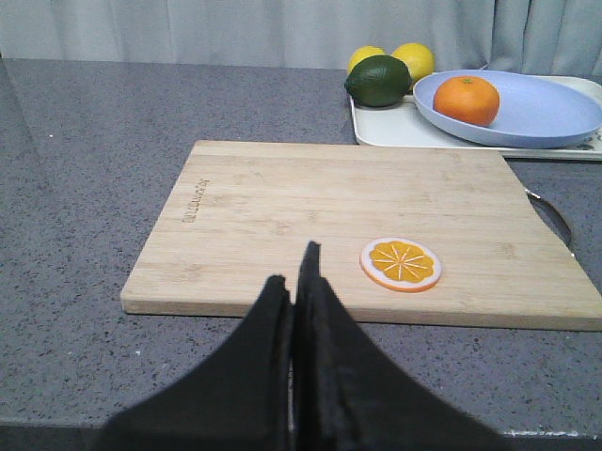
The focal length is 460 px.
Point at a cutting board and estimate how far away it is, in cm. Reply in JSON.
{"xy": [247, 204], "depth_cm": 40.8}
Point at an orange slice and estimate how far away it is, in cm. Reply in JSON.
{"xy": [400, 263], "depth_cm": 33.9}
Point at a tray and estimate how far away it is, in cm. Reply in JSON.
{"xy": [398, 126], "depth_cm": 59.2}
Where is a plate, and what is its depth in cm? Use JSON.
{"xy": [544, 115], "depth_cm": 62.3}
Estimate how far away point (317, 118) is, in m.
0.61
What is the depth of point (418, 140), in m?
0.56
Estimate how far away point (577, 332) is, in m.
0.32
